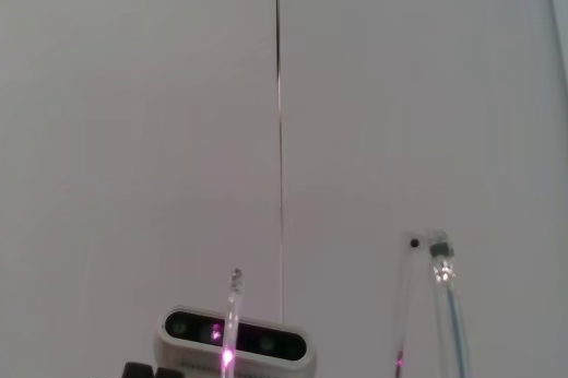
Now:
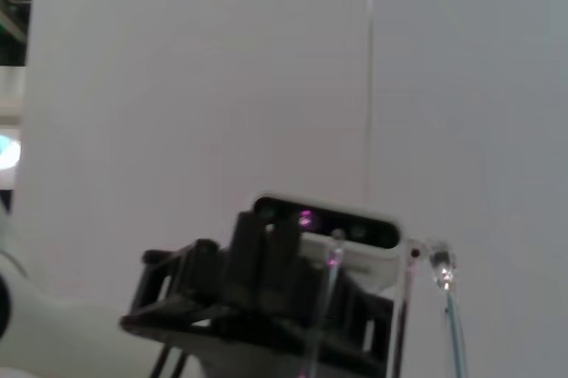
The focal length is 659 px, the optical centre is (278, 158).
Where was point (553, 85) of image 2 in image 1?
[440, 201]
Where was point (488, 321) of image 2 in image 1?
out of view
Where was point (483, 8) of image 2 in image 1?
[376, 130]
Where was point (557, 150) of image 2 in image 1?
[447, 261]
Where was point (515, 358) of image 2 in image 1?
out of view
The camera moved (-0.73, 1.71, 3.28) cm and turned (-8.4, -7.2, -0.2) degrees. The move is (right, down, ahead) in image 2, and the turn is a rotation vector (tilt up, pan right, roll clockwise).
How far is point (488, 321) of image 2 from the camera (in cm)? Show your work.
Match in image 1: out of view, so can't triangulate
Estimated depth ~ 68.4 cm
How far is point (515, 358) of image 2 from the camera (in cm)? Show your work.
Match in image 1: out of view, so can't triangulate
Estimated depth ~ 67.6 cm
